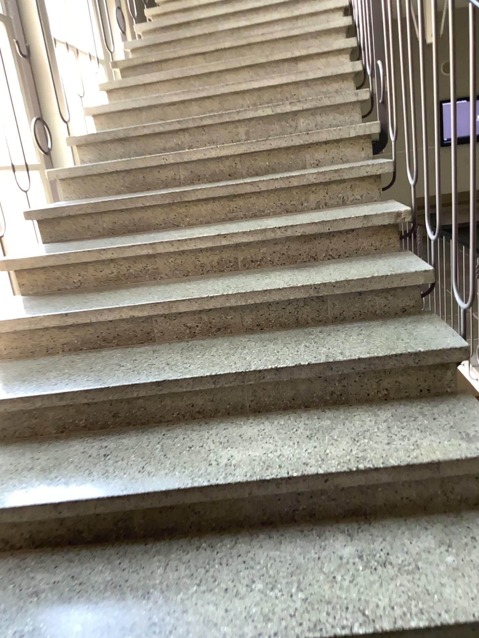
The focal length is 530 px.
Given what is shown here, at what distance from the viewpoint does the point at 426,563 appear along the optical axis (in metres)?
1.15

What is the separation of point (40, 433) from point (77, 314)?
17.4 inches

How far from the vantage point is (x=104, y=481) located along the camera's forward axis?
1352 mm

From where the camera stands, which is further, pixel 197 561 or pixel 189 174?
pixel 189 174

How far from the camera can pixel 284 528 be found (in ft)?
4.35

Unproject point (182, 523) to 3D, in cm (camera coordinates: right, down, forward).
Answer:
(-14, 54, 134)

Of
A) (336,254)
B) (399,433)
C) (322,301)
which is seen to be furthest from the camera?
(336,254)

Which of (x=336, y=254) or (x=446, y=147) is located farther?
(x=336, y=254)

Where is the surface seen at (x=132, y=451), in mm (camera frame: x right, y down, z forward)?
(-298, 391, 1484)

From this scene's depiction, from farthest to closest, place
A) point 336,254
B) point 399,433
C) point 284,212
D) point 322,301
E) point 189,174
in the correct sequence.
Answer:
point 189,174 > point 284,212 > point 336,254 > point 322,301 > point 399,433

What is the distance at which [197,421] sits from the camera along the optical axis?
5.26 ft

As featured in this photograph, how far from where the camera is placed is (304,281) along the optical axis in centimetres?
184

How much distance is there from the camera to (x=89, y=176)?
2691 mm

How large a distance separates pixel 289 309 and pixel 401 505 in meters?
0.73

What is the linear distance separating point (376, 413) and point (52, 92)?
2.91 metres

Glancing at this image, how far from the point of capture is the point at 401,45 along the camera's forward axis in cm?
184

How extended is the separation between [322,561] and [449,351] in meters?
0.69

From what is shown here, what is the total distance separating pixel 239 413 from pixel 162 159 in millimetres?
1563

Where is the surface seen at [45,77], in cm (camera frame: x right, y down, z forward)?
(-119, -145, 326)

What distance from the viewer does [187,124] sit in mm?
2887

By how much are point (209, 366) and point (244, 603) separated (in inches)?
25.7

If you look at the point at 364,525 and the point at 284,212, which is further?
the point at 284,212

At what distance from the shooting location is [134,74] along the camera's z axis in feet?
12.7
